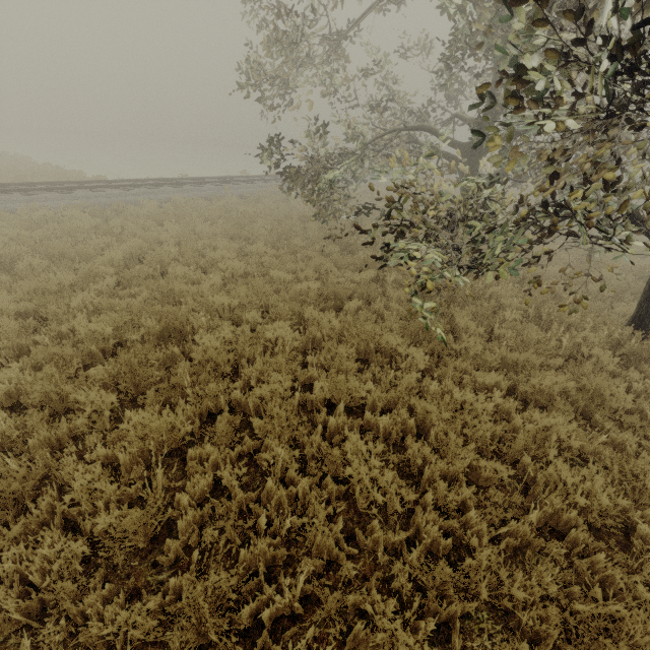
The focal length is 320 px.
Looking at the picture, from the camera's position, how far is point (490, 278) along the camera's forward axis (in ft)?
13.3

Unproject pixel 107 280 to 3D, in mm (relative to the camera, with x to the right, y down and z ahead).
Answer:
(-4844, -982, 7227)

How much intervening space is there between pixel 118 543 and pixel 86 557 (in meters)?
0.59

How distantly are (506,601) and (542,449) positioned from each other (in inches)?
84.5

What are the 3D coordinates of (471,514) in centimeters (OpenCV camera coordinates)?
(155, 200, 343)

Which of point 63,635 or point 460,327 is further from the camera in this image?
point 460,327

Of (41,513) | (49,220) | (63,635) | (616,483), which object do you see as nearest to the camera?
(63,635)

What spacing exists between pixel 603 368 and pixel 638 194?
4.36 meters

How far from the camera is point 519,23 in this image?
2740 mm

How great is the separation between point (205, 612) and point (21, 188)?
17319 millimetres

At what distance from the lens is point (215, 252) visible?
973cm

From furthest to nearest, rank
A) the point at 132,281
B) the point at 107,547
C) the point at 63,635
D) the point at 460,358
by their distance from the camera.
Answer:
the point at 132,281
the point at 460,358
the point at 107,547
the point at 63,635

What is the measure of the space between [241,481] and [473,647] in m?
2.68

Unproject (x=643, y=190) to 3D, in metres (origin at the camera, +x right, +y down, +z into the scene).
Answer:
(2.73, -1.15, 2.79)

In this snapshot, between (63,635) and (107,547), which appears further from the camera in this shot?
(107,547)

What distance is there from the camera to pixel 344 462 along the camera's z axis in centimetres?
388

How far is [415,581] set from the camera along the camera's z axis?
10.3ft

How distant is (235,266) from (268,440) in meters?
5.37

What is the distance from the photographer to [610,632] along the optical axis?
2643mm

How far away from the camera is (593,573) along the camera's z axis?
3.21 metres

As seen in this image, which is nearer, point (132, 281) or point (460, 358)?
point (460, 358)

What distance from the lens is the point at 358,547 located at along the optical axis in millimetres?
3361

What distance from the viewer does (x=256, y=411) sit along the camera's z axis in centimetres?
476
